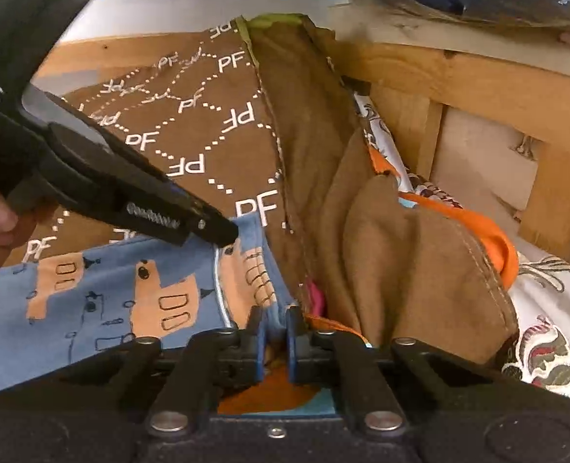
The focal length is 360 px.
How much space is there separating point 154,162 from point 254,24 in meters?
0.267

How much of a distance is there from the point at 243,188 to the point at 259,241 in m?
0.072

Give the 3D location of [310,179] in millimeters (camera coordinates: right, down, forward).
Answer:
(21, -42, 295)

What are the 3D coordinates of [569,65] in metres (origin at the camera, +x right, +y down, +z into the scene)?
(0.220, -0.127, 0.192)

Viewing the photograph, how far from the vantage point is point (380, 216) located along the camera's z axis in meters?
0.162

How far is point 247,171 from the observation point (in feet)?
0.953

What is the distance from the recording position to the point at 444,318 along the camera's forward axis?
0.396 feet

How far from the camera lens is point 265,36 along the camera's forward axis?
421 mm

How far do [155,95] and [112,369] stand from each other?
412mm

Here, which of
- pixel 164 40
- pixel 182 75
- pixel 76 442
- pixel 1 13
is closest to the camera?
pixel 76 442

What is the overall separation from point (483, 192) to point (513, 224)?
51mm

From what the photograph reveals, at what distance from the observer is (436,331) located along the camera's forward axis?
0.120 metres

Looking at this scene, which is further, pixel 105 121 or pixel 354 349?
pixel 105 121

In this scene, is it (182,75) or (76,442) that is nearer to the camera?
(76,442)

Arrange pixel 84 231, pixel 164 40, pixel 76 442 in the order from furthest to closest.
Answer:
pixel 164 40, pixel 84 231, pixel 76 442

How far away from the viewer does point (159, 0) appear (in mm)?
537

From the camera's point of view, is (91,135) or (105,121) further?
(105,121)

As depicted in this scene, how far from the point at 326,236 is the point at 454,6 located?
8.31 inches

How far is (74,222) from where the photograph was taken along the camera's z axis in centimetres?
28.2

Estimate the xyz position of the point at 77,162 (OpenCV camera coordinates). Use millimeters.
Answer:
(-72, -24, 109)

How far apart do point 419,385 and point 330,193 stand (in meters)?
0.175

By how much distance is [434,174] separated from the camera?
1.271 ft

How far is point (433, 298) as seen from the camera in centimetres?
12.5
